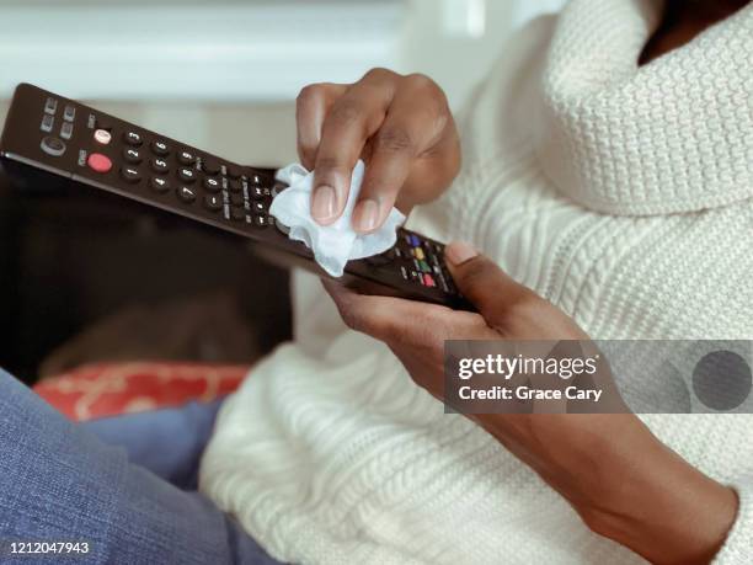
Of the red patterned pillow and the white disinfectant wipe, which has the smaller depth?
the white disinfectant wipe
